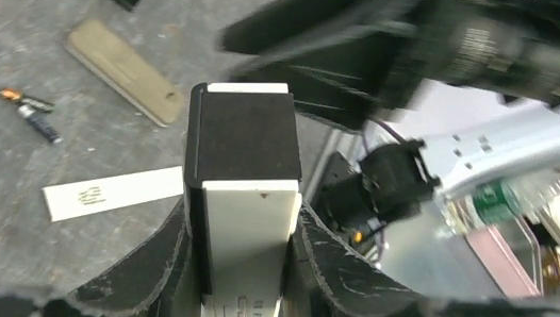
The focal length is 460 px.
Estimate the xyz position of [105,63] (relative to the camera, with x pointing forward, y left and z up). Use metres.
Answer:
(0.433, 0.169, 0.093)

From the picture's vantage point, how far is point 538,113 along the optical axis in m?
0.513

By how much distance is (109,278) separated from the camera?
79 mm

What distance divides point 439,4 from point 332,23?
0.049 metres

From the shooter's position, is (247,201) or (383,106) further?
(383,106)

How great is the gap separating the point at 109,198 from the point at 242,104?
0.333 m

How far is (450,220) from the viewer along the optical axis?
88.1 centimetres

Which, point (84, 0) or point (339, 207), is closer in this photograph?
point (84, 0)

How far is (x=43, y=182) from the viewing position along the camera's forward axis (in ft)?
1.183

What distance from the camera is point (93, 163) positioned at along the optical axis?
40.0 centimetres

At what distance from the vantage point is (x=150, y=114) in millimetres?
464

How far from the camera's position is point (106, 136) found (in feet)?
1.385

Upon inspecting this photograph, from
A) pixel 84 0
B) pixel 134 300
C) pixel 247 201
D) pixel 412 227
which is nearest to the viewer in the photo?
pixel 134 300

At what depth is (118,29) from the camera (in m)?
0.487

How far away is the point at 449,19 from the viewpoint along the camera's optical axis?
215 mm

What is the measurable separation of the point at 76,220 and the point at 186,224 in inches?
11.86

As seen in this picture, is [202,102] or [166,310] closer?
[166,310]

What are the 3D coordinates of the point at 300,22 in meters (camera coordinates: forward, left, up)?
(0.266, -0.012, 0.079)

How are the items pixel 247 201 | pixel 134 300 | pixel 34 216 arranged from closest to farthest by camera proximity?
pixel 134 300
pixel 247 201
pixel 34 216

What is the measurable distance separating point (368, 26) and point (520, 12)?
3.73 inches

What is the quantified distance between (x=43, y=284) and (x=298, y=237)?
300 millimetres

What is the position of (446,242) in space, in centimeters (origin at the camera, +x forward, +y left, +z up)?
(85.7, -29.9, -15.0)

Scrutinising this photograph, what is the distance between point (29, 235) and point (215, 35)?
36.9cm
